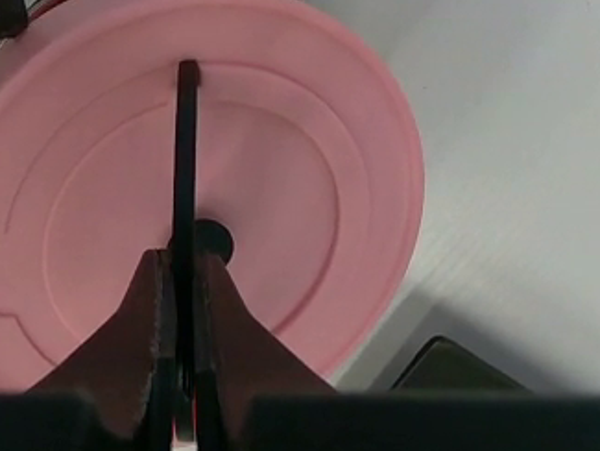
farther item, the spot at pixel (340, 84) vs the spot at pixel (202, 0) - The spot at pixel (340, 84).
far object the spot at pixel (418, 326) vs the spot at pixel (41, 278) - The spot at pixel (418, 326).
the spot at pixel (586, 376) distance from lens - 328 millimeters.
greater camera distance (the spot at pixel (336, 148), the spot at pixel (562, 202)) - The spot at pixel (562, 202).
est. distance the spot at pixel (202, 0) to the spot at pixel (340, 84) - 38 millimeters.
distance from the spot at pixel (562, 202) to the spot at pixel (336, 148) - 159 millimeters.
